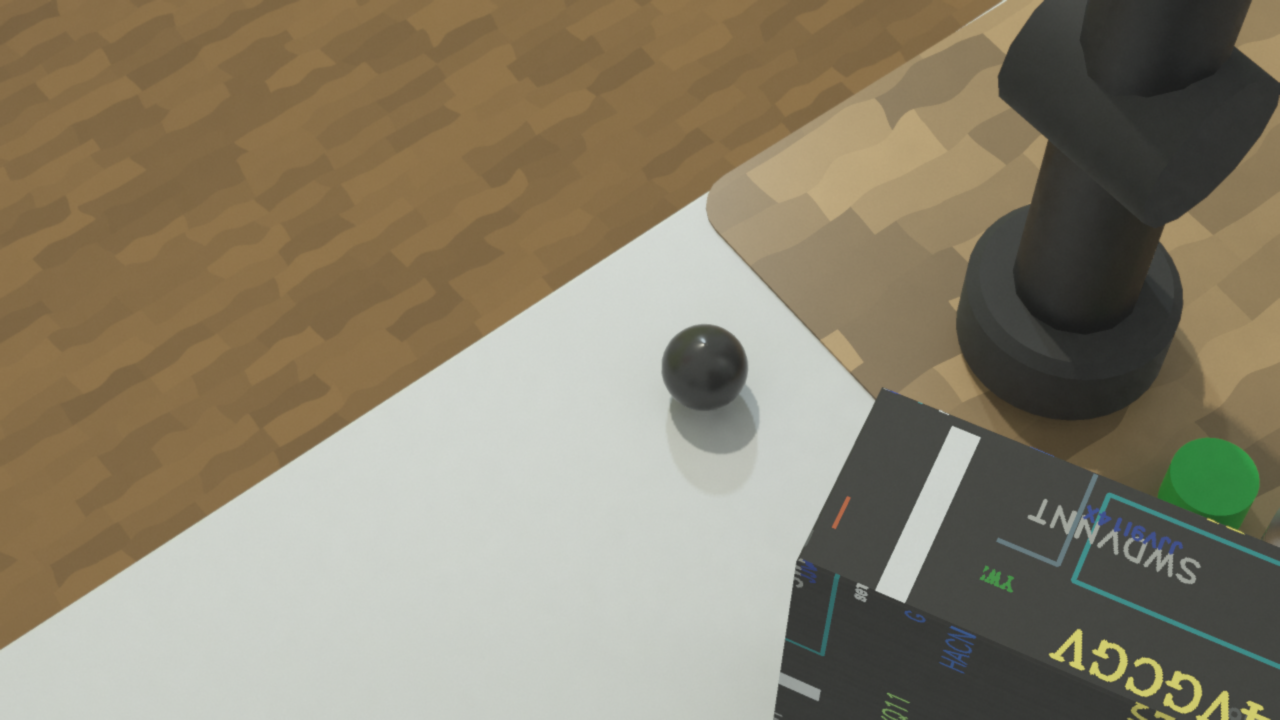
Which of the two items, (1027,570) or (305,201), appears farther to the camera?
(305,201)

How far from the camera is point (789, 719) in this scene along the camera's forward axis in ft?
2.002

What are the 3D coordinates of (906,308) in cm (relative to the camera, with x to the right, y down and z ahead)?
(9.5, -1.8, 75.9)

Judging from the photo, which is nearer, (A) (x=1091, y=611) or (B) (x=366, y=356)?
(A) (x=1091, y=611)

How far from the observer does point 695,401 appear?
28.40 inches

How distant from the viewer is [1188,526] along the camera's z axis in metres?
0.532

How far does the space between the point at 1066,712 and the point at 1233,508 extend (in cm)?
19.3

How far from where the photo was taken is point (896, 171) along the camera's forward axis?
0.791 metres

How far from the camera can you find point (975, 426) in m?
0.547

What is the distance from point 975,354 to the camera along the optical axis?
0.732 metres

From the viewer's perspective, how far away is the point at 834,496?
21.13 inches

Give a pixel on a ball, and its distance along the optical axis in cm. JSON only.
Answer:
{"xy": [704, 367], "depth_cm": 71.5}

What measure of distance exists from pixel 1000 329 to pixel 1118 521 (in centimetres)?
18.8

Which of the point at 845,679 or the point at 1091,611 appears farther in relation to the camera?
the point at 845,679

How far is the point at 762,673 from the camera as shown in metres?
0.687

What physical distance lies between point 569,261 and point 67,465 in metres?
0.408

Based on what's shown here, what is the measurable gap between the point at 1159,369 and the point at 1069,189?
0.107 m

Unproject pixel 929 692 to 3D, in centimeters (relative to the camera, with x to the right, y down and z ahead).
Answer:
(7.5, 8.6, 55.4)
